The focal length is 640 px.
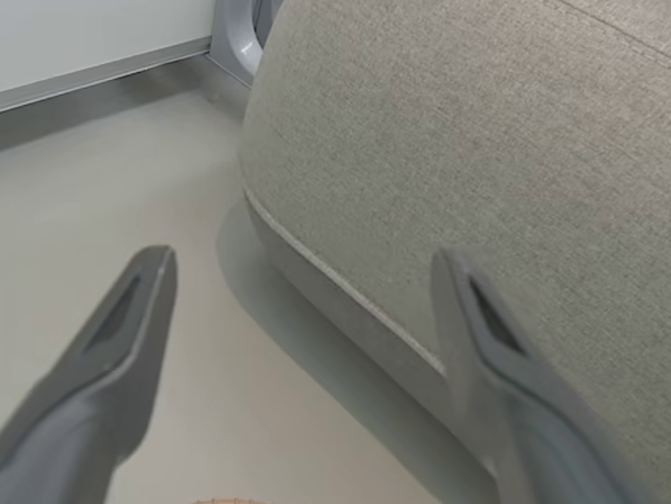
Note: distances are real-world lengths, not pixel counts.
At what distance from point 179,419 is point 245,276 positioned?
0.496ft

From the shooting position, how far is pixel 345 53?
0.360 meters

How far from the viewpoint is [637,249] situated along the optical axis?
0.297 m

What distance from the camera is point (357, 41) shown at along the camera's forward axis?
1.160 feet

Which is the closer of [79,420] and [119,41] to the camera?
[79,420]

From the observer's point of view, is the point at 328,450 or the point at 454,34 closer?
the point at 454,34

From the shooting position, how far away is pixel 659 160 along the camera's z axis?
0.287 metres

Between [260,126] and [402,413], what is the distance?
250 millimetres

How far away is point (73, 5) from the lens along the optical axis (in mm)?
529

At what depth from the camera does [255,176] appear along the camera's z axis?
1.462ft

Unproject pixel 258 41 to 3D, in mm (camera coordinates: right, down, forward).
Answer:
(-87, -245, 723)

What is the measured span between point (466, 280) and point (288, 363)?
1.397 feet

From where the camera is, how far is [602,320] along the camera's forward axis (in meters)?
0.318

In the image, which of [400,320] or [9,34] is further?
[9,34]

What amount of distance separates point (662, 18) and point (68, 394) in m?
0.315

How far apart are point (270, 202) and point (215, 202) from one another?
0.191 m

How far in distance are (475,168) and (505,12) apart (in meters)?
0.077

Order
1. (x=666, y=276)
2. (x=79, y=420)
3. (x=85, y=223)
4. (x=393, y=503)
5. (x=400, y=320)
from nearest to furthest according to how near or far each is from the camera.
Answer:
(x=79, y=420), (x=666, y=276), (x=400, y=320), (x=393, y=503), (x=85, y=223)

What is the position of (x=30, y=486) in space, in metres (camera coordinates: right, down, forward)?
(-0.031, 0.024, 0.064)

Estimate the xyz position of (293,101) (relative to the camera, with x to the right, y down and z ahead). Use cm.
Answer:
(-2.5, -9.5, 39.5)

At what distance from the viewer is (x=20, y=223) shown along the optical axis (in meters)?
0.528

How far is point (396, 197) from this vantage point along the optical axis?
367 millimetres

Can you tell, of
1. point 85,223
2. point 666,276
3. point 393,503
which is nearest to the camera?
point 666,276
